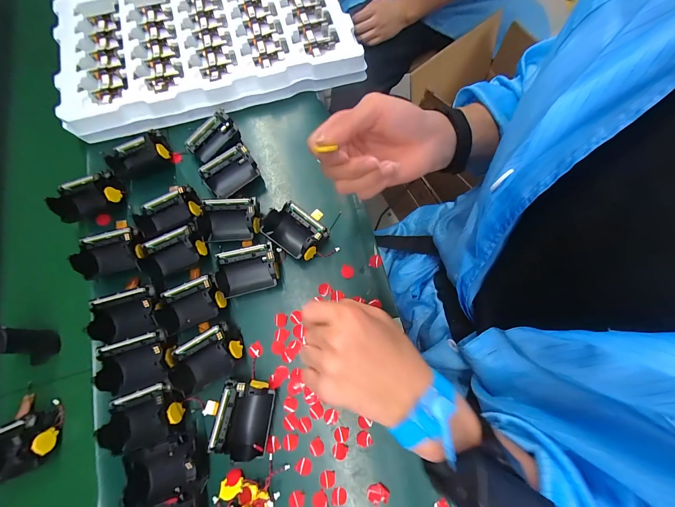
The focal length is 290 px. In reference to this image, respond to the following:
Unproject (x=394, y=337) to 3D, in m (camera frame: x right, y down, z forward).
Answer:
(0.046, 0.068, 0.231)

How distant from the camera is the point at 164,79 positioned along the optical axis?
1.356 ft

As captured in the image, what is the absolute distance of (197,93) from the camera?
15.62 inches

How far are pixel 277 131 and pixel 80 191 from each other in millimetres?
274

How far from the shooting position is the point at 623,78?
0.147 meters

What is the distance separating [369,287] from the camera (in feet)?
1.182

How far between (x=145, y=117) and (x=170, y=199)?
0.139 meters

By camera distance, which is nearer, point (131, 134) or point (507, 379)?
point (507, 379)

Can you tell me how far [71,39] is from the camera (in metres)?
0.421

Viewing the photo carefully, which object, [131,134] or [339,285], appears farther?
[131,134]

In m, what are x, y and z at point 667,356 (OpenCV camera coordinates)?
(0.160, 0.050, 0.139)

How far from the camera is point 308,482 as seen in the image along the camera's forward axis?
0.302 metres

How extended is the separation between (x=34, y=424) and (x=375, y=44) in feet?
2.919

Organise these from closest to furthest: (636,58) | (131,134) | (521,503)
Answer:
(636,58) → (521,503) → (131,134)

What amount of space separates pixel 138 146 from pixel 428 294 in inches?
18.18

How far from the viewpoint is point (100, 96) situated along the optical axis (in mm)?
406

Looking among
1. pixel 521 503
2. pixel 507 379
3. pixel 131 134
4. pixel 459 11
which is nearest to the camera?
pixel 521 503

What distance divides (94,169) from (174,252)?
20.5 centimetres

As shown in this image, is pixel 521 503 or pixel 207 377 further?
pixel 207 377

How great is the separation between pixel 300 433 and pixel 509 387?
0.768ft

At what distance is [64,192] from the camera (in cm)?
37.5

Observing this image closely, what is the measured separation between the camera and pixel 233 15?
1.430 ft

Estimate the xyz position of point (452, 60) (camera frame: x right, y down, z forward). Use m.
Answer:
(0.255, -0.428, 0.632)
